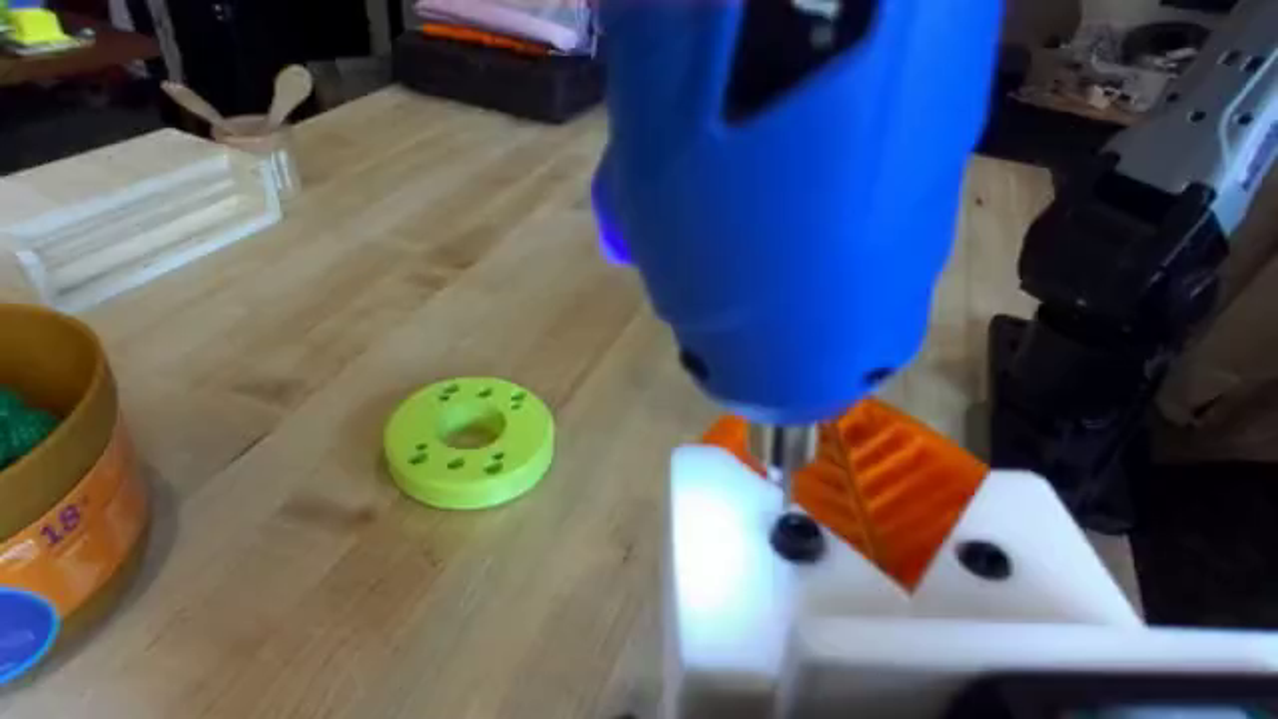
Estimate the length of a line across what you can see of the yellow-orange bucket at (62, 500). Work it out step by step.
Physical size ≈ 12.8 cm
Opposite edges: (75, 320), (75, 636)
Apparent size = 636 - 320 = 316 px
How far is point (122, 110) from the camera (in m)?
2.970
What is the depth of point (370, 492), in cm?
37.5
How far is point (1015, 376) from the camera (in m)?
0.455
